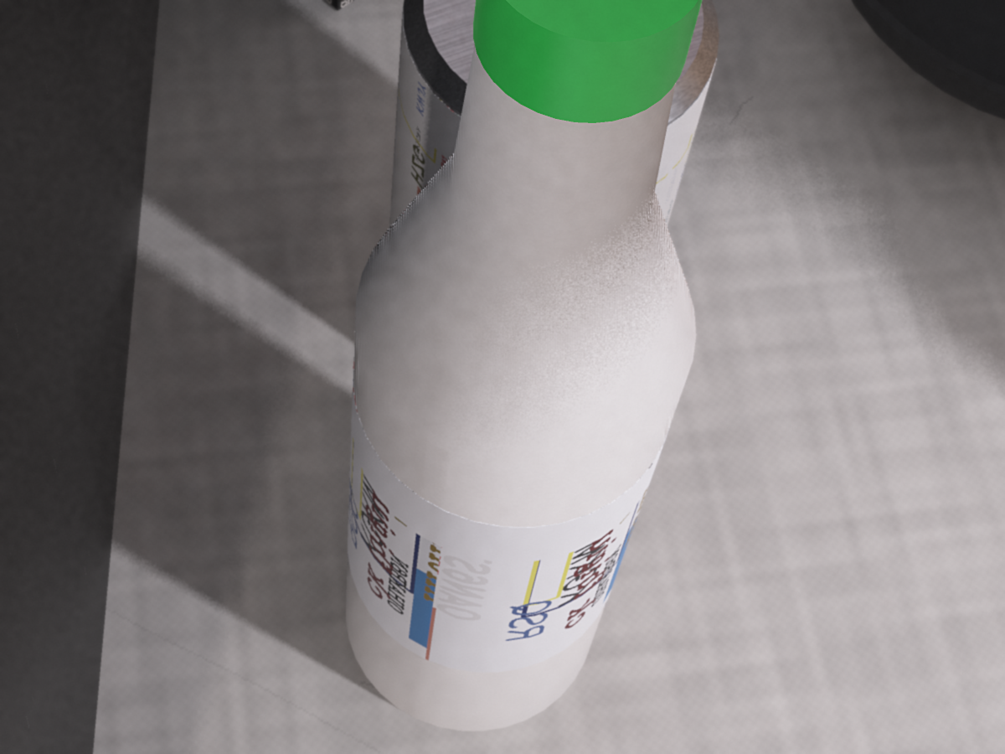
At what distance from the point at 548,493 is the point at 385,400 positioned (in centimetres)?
3.2

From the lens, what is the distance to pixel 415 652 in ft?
1.28

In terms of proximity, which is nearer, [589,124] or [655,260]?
[589,124]

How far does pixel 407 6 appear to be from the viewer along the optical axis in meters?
0.38

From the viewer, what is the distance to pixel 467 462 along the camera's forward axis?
1.010 ft

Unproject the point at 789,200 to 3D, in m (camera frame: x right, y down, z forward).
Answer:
(0.080, -0.049, 0.508)

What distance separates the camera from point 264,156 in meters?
0.50

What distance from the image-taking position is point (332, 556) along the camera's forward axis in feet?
1.46

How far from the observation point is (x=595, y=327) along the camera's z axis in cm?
28.8

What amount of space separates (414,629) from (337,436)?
0.299ft

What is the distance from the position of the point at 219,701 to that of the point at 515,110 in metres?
0.22

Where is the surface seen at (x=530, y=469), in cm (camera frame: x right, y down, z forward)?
(0.5, 1.5, 30.6)

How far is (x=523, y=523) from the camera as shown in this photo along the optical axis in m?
0.33

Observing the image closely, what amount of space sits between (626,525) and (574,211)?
103 millimetres

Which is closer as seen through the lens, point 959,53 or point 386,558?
point 386,558

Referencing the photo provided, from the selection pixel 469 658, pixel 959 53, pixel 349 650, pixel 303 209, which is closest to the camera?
pixel 469 658

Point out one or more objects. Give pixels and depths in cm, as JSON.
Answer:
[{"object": "bottle", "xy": [517, 365], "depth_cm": 29.1}]

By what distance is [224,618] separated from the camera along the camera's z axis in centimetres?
43.5
